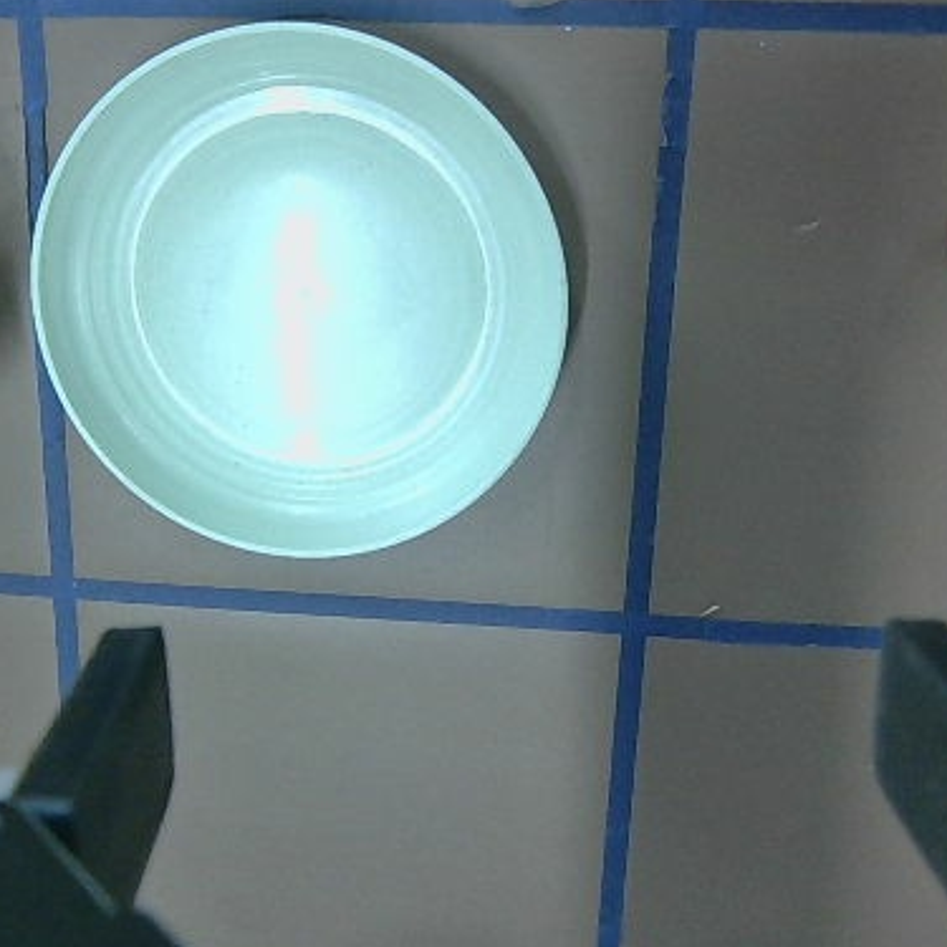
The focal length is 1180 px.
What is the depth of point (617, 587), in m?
0.47
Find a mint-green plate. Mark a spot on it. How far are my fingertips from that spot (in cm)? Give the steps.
Where the fingertips would meet: at (521, 647), depth ≈ 15.9 cm
Mint-green plate: at (301, 281), depth ≈ 44.5 cm
Forward = object depth - fingertip depth = 44.5 - 15.9 = 28.6 cm
Right of the fingertips ≈ -6.2 cm
Down from the fingertips ≈ -6.9 cm
Distance = √(forward² + right² + down²) = √(28.6² + (-6.2)² + (-6.9)²) = 30.1 cm
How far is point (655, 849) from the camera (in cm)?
50.3
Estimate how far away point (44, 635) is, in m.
0.50
